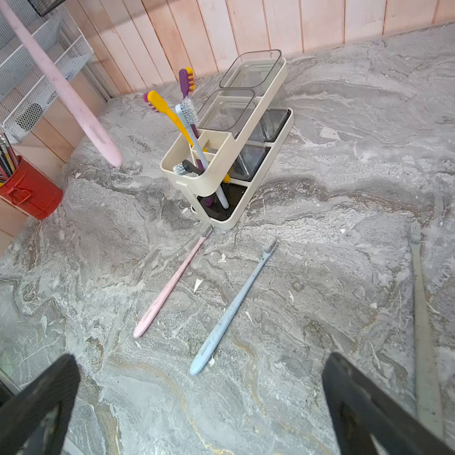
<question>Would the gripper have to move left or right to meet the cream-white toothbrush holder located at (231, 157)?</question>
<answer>Right.</answer>
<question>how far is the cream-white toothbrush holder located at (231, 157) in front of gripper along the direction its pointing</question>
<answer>26.7 cm.</answer>
